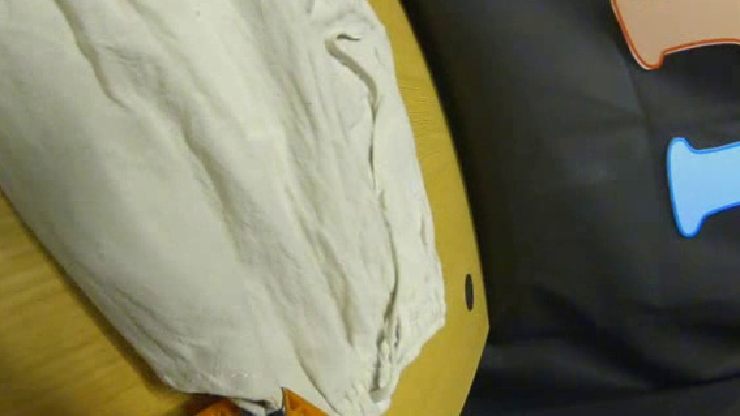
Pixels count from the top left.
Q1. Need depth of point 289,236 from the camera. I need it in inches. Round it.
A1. 6

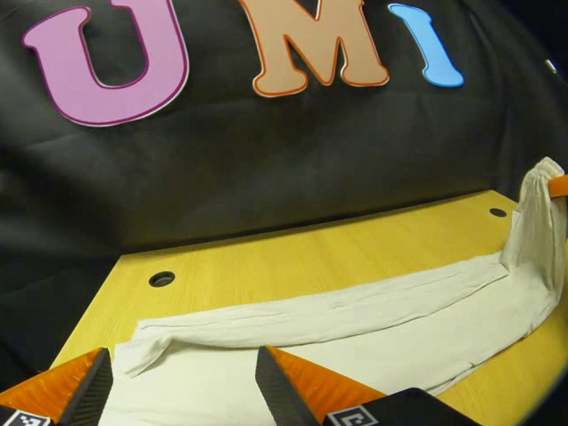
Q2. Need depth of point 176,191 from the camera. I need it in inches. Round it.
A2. 20

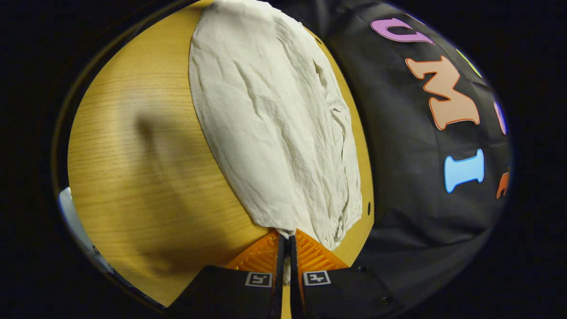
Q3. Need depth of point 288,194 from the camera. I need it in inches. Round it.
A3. 5

